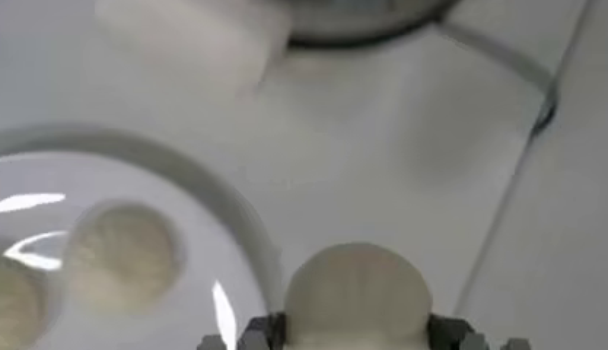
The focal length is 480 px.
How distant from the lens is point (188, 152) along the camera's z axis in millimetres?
442

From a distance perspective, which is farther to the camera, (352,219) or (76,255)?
(352,219)

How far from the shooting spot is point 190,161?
443 mm

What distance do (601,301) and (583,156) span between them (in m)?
0.179

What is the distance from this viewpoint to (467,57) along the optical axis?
1.713ft

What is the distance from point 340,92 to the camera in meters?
0.482

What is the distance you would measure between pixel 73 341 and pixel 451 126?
0.421m

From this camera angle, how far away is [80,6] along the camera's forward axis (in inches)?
16.64

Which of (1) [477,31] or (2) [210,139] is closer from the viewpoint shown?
(2) [210,139]

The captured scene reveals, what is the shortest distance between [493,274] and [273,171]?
0.276 meters

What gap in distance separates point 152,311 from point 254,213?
126 mm

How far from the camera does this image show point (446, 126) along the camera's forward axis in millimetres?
513

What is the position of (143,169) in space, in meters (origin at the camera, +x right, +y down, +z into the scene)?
(-0.140, -0.004, 0.430)

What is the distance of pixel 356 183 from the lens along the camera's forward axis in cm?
48.5

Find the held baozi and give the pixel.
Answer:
(356, 295)

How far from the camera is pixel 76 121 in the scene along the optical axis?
41.9 centimetres

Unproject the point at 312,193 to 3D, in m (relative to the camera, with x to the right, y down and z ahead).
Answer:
(0.009, 0.019, 0.472)
